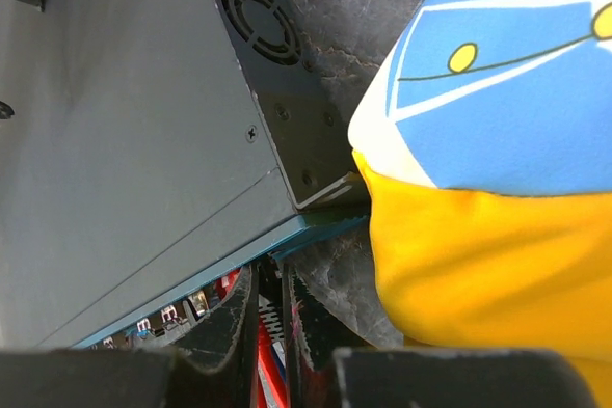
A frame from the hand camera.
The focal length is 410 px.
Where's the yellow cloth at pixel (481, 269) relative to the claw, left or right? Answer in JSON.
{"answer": "right"}

